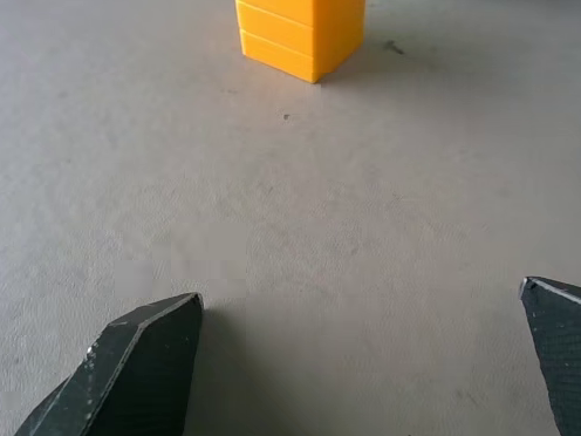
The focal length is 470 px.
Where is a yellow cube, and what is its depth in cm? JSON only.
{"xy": [299, 32], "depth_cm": 13.8}
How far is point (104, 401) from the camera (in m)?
0.06
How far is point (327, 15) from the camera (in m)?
0.14
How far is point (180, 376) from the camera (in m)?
0.08
